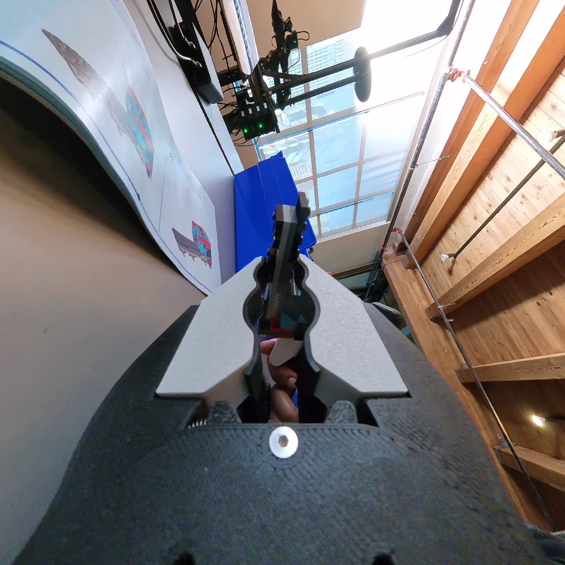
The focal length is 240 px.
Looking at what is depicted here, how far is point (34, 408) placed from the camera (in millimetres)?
65

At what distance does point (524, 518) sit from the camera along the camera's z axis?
3.41 meters

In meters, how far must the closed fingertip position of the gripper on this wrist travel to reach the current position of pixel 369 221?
5.07

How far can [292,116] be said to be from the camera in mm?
2686

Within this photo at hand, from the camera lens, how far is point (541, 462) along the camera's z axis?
9.857ft

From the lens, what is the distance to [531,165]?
247.8 cm

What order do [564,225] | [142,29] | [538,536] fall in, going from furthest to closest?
[564,225], [538,536], [142,29]

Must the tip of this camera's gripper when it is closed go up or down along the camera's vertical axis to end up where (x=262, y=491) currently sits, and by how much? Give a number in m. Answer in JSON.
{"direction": "down", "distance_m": 0.055}

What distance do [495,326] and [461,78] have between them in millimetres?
3248

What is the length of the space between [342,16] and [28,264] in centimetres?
292.2

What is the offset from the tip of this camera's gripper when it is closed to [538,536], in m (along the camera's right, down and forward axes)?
(0.265, 0.279, 0.093)

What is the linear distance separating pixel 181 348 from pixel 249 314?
2.9 centimetres

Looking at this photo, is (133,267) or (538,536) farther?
(538,536)

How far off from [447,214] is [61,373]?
4711 mm

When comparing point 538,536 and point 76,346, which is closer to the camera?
point 76,346

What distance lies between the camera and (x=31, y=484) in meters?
0.06

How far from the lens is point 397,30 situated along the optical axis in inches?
82.70

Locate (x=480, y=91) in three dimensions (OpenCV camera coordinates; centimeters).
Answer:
(182.5, -176.2, 218.9)

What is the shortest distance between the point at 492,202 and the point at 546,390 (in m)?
2.47

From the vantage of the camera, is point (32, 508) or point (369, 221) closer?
point (32, 508)

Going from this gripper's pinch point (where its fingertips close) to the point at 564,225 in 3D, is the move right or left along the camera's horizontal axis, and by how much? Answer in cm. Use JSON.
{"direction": "right", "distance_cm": 243.0}

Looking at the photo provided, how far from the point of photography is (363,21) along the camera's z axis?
200.5 cm

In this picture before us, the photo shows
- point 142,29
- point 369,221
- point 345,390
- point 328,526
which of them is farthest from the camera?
point 369,221

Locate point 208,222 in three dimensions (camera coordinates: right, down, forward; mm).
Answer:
(-76, -62, 242)

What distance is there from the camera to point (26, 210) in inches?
3.00

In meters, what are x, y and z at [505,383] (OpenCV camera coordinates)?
(3.373, 1.528, 3.583)

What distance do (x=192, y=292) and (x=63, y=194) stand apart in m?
0.09
